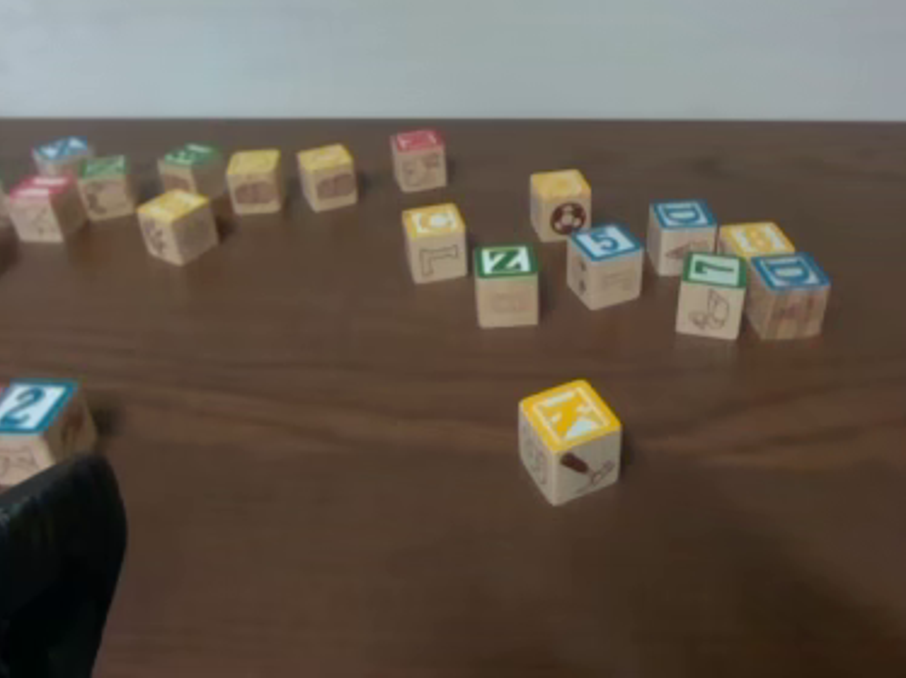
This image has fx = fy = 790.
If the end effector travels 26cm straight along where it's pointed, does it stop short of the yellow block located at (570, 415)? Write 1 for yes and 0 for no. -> 0
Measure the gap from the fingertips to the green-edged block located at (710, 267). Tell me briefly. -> Distance is 30.5cm.
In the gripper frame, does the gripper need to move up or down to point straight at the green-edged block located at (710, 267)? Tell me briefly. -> Move down.
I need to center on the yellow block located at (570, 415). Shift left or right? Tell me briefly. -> I'm going with right.
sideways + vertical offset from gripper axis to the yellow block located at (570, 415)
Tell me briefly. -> Go 2.3cm right and 11.4cm down.
